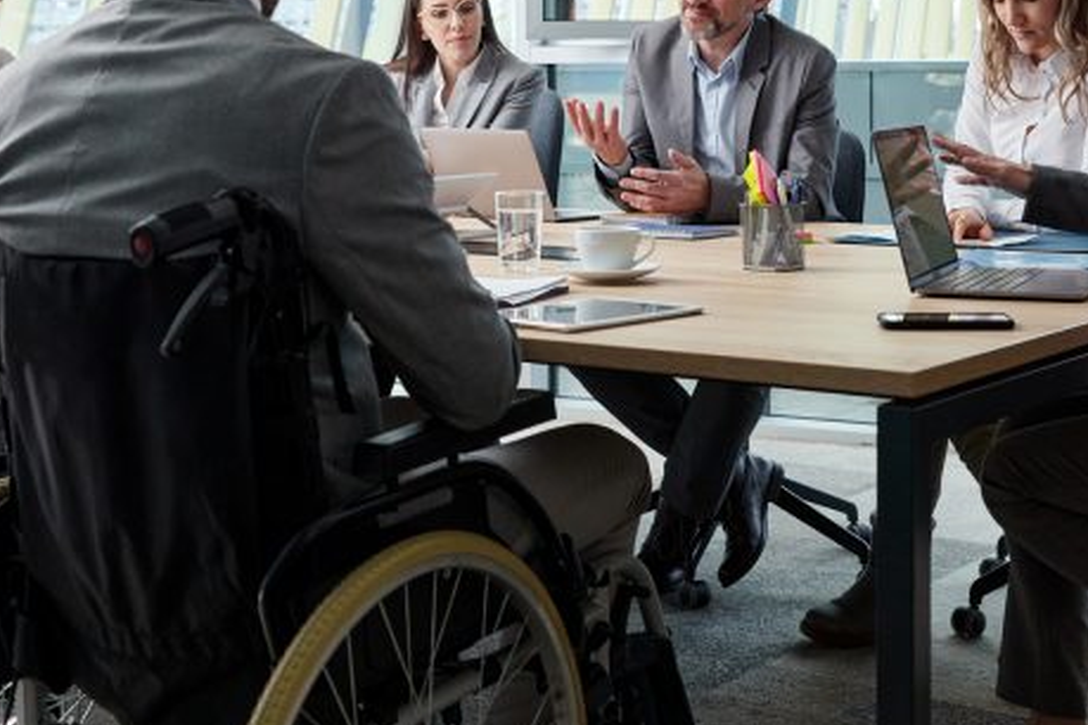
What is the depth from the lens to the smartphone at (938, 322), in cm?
240.0
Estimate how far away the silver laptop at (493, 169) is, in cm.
368.8
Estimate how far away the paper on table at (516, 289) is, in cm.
273.8
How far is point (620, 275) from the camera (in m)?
2.881
